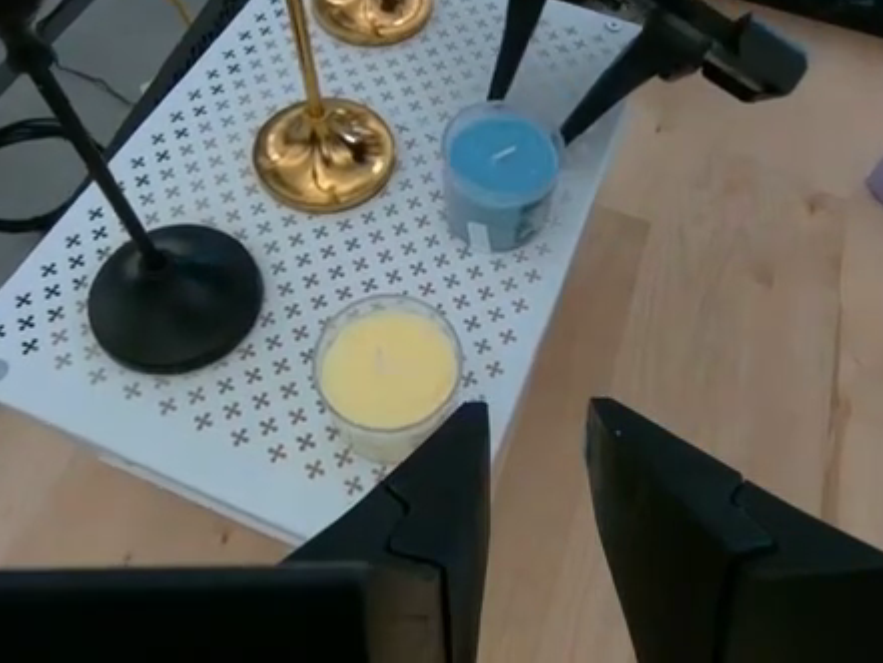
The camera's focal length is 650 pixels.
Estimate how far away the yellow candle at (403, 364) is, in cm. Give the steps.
Actual size: about 4.9 cm
Edge pixels: (330, 411), (456, 332)
Apparent size = sqrt((456 - 330)^2 + (411 - 332)^2) = 149 px
Depth = focal length * actual size / apparent size = 650 * 4.9 / 149 = 21.4 cm
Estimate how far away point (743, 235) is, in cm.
47.5
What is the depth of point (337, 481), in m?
0.24
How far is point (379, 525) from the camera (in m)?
0.07
